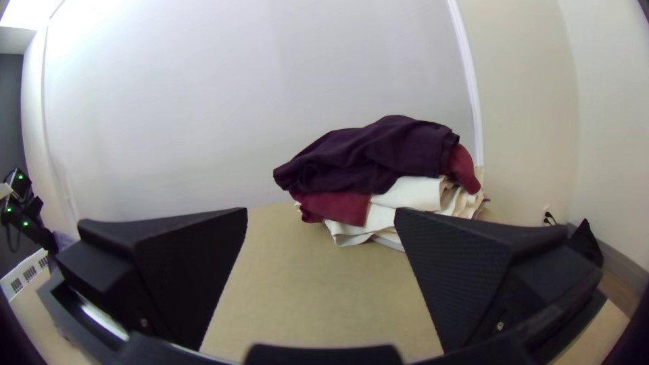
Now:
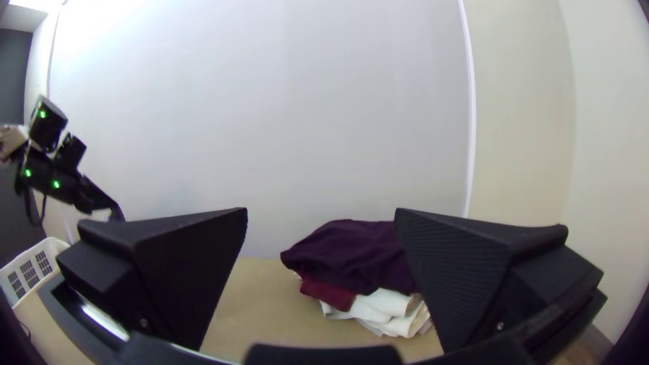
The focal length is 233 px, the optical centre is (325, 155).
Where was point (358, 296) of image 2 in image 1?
[373, 198]
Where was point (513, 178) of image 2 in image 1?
[521, 83]
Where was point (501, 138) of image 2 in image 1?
[497, 47]
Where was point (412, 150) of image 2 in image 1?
[409, 70]
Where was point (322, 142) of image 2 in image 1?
[312, 70]
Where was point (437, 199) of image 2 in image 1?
[447, 122]
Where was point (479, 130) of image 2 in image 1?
[474, 47]
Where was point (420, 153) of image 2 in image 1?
[418, 72]
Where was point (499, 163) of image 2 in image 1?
[503, 73]
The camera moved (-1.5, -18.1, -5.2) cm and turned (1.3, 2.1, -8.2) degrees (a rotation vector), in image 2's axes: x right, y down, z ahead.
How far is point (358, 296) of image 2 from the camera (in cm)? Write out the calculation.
In image 1: (373, 198)
Lens distortion: too large to triangulate
Depth by eye ~ 36.0 cm
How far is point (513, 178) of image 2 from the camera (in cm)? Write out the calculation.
In image 1: (521, 83)
Lens distortion: too large to triangulate
Depth by eye ~ 52.4 cm
